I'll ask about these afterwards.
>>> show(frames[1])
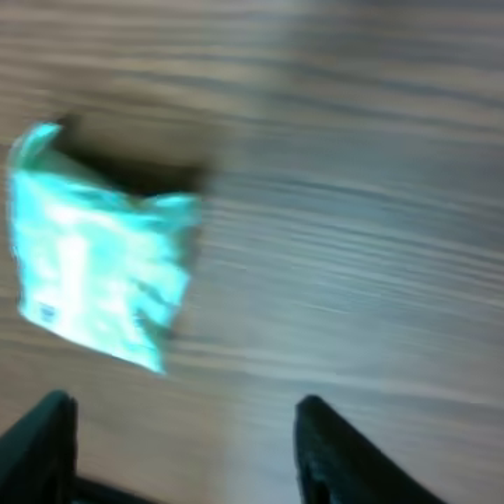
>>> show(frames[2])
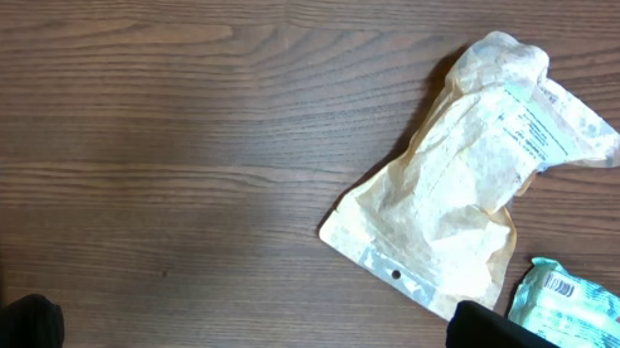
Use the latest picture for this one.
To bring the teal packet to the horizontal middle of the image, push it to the left.
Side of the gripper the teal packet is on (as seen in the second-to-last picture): left
